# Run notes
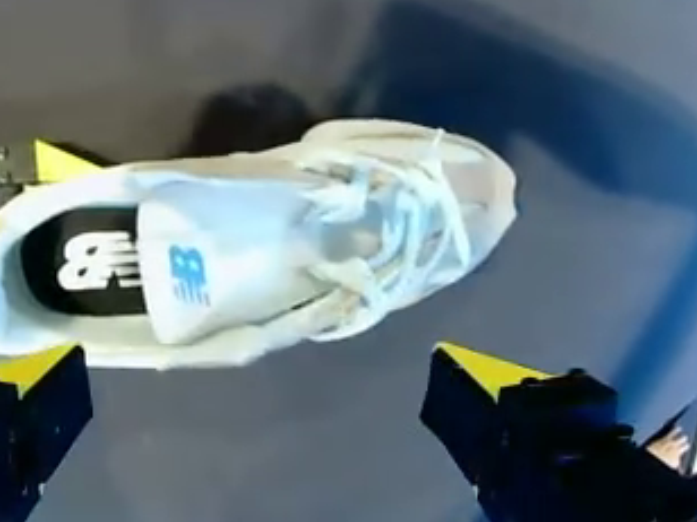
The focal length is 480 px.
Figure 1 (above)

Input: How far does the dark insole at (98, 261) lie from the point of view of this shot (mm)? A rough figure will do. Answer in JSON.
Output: {"result_mm": 213}
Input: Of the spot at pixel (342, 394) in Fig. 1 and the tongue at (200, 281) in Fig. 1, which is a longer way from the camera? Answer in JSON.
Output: {"result": "spot at pixel (342, 394) in Fig. 1"}
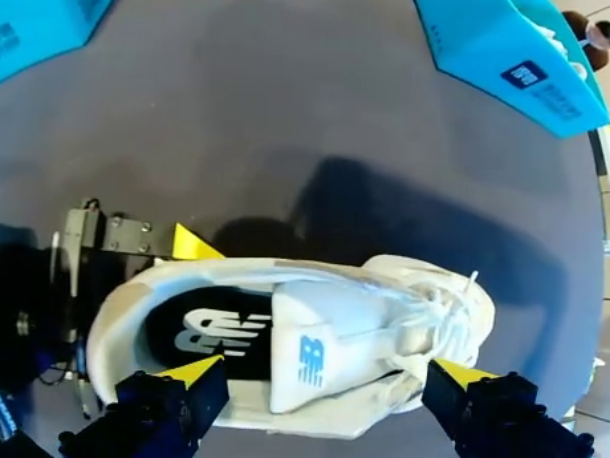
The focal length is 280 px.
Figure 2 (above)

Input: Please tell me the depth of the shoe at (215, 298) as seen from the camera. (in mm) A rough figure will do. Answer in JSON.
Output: {"result_mm": 158}
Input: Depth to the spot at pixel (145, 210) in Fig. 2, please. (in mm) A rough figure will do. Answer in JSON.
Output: {"result_mm": 189}
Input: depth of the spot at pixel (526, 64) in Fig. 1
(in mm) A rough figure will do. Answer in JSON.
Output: {"result_mm": 307}
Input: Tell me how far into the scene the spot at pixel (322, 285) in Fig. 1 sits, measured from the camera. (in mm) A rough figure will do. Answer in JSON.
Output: {"result_mm": 203}
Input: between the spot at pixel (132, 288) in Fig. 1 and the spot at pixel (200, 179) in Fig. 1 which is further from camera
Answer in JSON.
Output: {"result": "spot at pixel (132, 288) in Fig. 1"}
